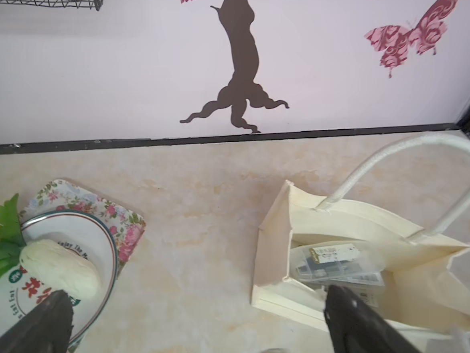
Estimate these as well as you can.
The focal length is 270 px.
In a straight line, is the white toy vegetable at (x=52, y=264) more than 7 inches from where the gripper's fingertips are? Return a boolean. True
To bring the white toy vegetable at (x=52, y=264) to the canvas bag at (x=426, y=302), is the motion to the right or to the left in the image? Right
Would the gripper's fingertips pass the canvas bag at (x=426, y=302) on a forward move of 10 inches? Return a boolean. True
